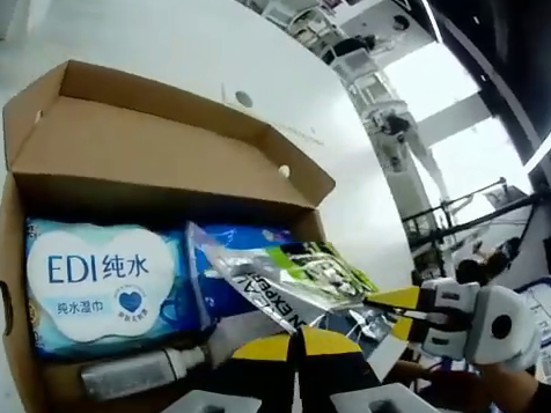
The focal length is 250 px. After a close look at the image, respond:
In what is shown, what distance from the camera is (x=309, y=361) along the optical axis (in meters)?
0.073

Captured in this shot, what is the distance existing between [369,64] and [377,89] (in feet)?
4.618

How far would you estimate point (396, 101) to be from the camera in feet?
7.001

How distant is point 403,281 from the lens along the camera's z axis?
653 millimetres

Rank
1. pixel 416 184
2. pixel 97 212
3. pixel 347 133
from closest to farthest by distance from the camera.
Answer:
pixel 97 212, pixel 347 133, pixel 416 184

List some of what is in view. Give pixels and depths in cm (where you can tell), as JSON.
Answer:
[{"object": "pouch", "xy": [292, 282], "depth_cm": 16.9}, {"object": "open box", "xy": [20, 290]}, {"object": "table", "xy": [141, 42], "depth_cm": 29.3}]

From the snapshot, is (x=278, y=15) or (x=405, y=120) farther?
(x=405, y=120)

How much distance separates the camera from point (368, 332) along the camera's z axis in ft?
0.517

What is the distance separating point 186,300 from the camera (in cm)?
17.2

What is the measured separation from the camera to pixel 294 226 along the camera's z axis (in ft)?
0.944

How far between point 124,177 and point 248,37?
2.009 feet

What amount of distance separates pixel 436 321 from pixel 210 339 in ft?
0.716

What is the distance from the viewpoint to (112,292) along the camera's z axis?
126mm

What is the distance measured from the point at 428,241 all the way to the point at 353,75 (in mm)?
2624

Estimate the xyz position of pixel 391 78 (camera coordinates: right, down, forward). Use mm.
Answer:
(2544, -2951, 4540)

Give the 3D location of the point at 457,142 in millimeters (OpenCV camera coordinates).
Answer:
(3561, -1344, 3765)

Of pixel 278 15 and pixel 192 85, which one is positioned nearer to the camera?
pixel 192 85

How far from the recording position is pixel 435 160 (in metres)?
4.028
